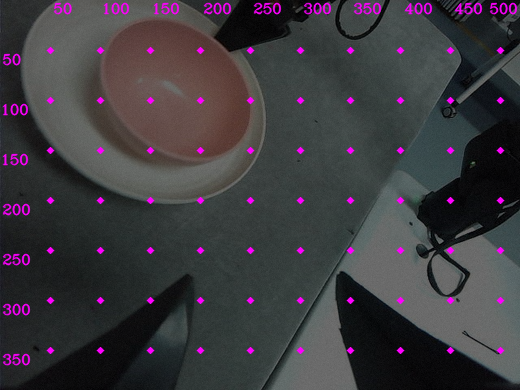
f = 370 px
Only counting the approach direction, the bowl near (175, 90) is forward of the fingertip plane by 30.1 centimetres.
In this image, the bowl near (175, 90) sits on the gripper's left.
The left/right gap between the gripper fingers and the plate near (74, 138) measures 16.4 centimetres left.
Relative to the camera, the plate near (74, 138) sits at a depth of 31.5 centimetres.
